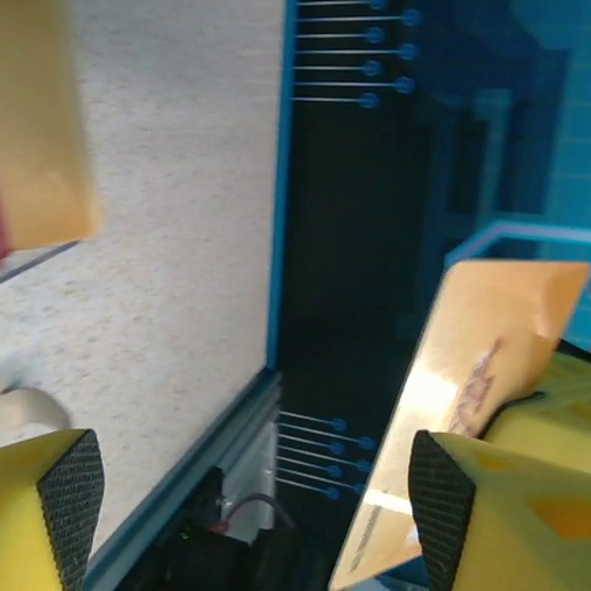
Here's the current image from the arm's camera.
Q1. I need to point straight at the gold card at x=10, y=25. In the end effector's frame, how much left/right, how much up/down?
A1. 7.6 cm to the left / 6.4 cm up

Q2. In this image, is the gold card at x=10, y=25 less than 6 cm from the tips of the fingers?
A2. No

